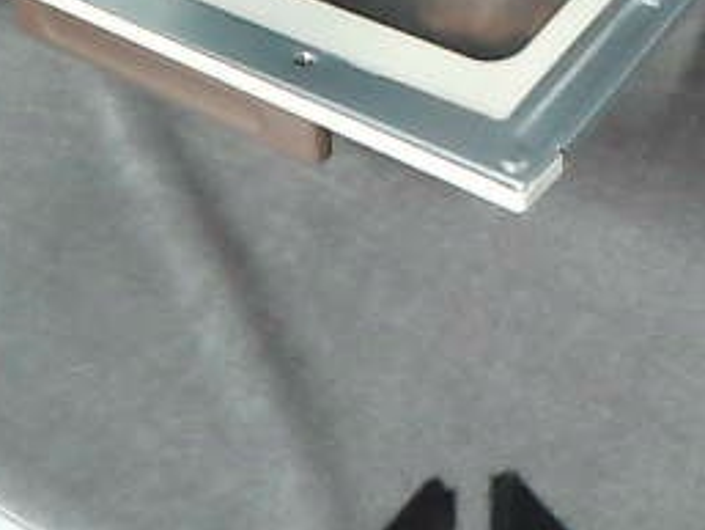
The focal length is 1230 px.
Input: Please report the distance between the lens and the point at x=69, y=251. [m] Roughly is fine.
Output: 0.48
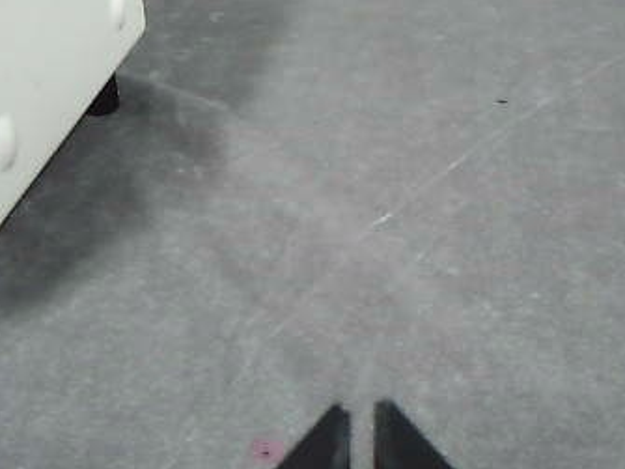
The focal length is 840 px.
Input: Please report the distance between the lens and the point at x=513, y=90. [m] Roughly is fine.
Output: 0.45
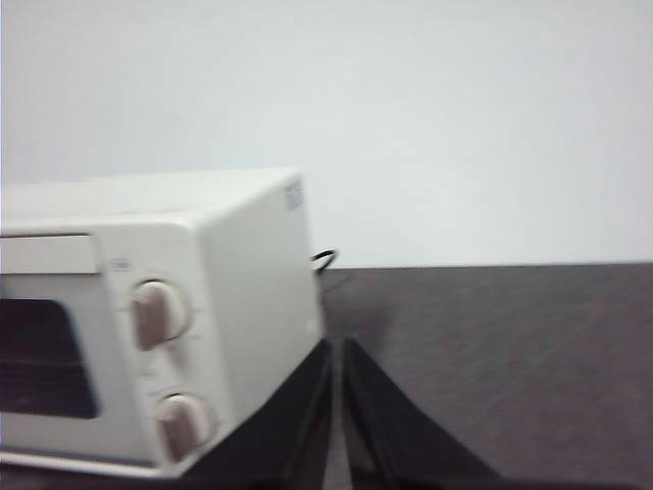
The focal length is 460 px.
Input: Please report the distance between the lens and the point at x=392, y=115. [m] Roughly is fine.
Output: 0.65
